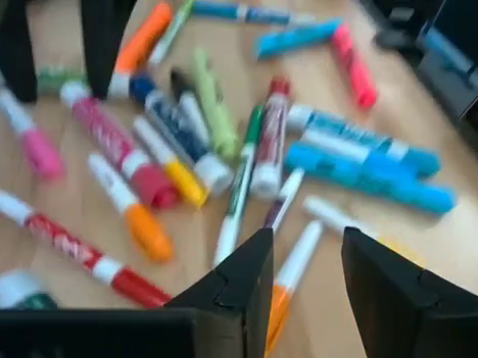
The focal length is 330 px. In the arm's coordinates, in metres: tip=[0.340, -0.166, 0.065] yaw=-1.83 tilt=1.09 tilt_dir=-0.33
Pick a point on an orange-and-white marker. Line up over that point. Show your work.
Orange-and-white marker: at (147, 233)
Where the gripper would land: (280, 327)
Error right in the picture ≈ -0.074 m
Error up in the picture ≈ 0.041 m
Picture right, in the arm's axes = (cos(yaw), sin(yaw)) = (cos(-1.83), sin(-1.83)) = (-0.256, -0.967)
Picture up, in the arm's axes = (-sin(yaw), cos(yaw)) = (0.967, -0.256)
Move = error right × picture right + error up × picture up = -0.074 × (-0.256, -0.967) + 0.041 × (0.967, -0.256) = (0.059, 0.061) m
New position = tip + move = (0.340, -0.166) + (0.059, 0.061) = (0.399, -0.105) m
Distance to move = √(0.059² + 0.061²) = 0.085 m
Lined up already (within 0.02 m)? 0.085 ≥ 0.02, so no
